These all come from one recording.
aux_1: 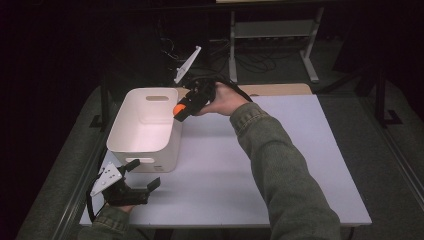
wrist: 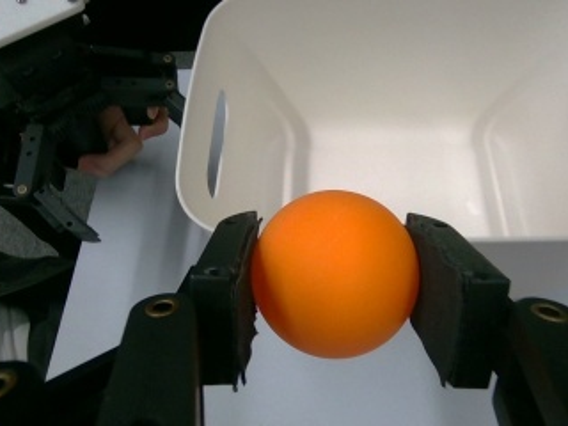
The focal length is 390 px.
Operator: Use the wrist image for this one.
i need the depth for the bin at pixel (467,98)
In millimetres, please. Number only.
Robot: 335
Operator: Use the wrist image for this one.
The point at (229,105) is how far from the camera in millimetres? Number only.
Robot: 286
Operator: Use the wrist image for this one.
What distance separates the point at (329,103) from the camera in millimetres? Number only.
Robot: 351
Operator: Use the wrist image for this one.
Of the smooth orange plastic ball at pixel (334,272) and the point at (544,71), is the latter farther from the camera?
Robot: yes
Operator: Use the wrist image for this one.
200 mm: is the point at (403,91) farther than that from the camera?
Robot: yes
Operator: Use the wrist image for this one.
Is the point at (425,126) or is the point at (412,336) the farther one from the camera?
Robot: point at (425,126)
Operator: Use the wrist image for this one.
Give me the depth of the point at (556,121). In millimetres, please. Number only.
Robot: 286
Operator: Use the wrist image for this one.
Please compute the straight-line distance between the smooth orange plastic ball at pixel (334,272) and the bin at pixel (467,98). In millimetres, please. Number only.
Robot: 318
